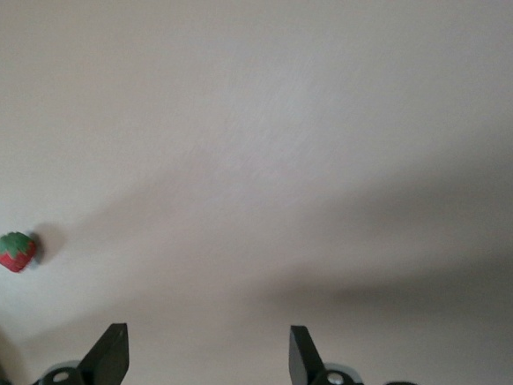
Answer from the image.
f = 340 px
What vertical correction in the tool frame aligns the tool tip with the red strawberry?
up by 0.5 centimetres
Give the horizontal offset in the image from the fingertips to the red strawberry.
left by 19.9 centimetres
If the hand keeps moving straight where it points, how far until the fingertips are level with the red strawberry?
17.0 centimetres
